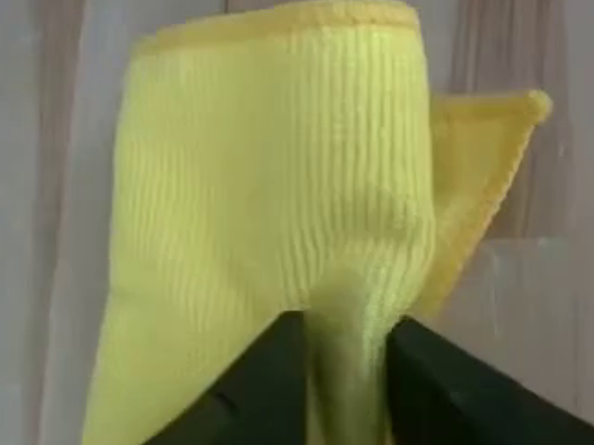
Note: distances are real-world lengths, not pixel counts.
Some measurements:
From point <433, 205> to point <182, 103> it is 5.6 cm.
Of point <39, 361> and point <433, 205>, the lower depth value goes to point <433, 205>.
In this image, the depth of point <182, 103> is roughly 12.7 cm.
The vector from point <131, 414> to point <228, 63> has a length of 7.3 cm.
The real-world distance between point <219, 148> and point <210, 319> is approximately 3.4 cm.
Relative to the camera, point <210, 319> sits at a depth of 11.5 cm.
The scene depth at point <219, 148> is 12.1 cm.
Along the camera's viewing axis, point <131, 414> is 11.8 cm out.
